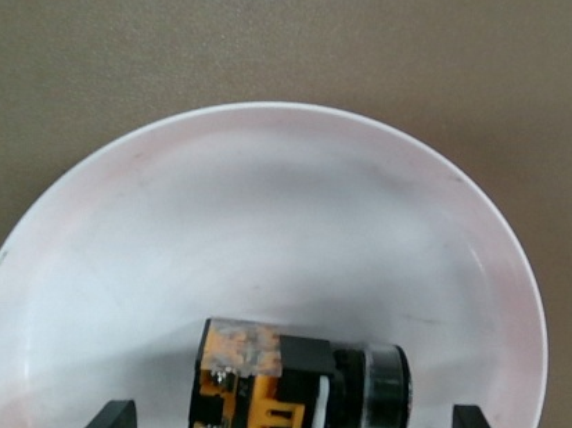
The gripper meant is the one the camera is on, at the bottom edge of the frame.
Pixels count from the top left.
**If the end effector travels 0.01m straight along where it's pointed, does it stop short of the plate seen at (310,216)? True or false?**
True.

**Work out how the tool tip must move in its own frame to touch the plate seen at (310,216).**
0.003m to the right, 0.059m up, 0.025m forward.

